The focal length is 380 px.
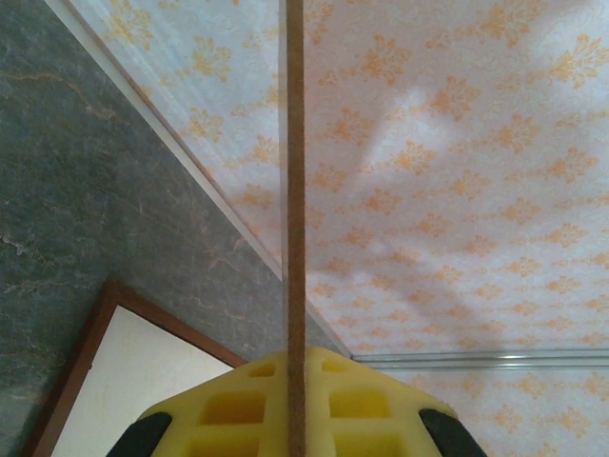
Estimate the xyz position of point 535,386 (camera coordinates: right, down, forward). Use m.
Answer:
(0.525, 0.349, 0.827)

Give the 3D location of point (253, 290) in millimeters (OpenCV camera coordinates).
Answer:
(-76, 100, 613)

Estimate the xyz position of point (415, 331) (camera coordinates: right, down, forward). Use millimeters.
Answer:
(271, 240, 876)

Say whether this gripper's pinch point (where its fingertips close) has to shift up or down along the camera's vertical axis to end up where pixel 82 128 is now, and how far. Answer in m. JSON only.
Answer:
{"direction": "up", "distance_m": 0.138}

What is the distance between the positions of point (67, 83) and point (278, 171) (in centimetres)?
27.9

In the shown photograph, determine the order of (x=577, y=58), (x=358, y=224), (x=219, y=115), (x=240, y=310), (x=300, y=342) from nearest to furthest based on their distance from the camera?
(x=300, y=342) → (x=577, y=58) → (x=219, y=115) → (x=240, y=310) → (x=358, y=224)

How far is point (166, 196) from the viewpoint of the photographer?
1.541 feet

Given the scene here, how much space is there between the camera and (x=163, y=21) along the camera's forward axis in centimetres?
40.5

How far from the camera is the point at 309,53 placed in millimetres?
412

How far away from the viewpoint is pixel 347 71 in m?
0.42

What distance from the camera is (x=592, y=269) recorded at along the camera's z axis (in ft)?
2.02

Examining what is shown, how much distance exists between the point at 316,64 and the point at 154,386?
0.40 meters

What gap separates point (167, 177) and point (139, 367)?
0.23 metres

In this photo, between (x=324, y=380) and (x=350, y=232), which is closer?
(x=324, y=380)

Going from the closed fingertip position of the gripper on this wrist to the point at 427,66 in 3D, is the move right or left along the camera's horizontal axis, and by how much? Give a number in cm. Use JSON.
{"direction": "right", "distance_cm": 13.8}

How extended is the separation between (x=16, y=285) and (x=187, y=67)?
0.963ft

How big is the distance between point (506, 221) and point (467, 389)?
51.1 centimetres

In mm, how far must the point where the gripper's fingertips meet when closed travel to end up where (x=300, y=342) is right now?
31

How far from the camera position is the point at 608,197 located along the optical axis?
1.648 feet

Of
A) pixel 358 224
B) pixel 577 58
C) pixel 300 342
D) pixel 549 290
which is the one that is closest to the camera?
pixel 300 342

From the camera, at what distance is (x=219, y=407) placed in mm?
69

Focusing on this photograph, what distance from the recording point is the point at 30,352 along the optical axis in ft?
0.99

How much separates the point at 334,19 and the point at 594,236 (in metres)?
0.50

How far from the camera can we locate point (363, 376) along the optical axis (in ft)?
0.24

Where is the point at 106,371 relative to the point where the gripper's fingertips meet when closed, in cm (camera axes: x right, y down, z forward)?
(-18.7, 10.2, 26.2)

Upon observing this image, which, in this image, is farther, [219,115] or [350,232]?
[350,232]

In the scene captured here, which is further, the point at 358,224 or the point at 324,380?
the point at 358,224
